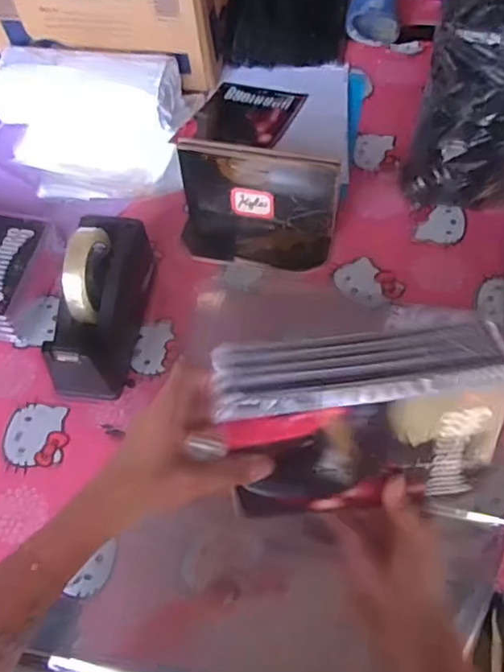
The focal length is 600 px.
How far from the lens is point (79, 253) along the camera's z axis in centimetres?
66.1

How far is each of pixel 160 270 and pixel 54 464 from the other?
0.288 meters

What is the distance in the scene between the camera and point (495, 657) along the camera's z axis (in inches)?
20.59

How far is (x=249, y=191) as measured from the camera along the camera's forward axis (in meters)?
0.786

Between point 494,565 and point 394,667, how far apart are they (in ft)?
0.585

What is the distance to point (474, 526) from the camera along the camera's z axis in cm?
58.3

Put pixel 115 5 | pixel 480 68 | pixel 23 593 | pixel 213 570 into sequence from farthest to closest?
pixel 115 5 > pixel 480 68 > pixel 213 570 > pixel 23 593

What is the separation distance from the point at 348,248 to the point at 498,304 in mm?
206

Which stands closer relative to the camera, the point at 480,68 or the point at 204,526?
the point at 204,526

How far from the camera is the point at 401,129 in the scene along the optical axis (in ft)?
3.087

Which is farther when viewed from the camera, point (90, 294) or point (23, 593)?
point (90, 294)

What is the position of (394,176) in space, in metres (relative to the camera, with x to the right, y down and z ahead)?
(0.209, -0.228, 0.895)

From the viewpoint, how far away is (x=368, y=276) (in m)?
0.777

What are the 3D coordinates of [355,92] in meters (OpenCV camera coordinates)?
(0.165, -0.380, 0.985)

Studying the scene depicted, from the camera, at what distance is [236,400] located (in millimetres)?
396

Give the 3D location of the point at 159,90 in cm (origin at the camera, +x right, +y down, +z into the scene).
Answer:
(-13.4, -35.0, 90.8)

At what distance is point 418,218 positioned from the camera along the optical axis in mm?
841

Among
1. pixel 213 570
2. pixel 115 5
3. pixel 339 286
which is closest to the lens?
pixel 213 570

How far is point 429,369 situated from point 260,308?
0.378 m

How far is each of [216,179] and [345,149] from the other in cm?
22.5

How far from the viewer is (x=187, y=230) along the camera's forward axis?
2.745ft

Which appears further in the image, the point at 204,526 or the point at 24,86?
the point at 24,86

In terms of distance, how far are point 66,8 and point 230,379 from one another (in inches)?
30.94
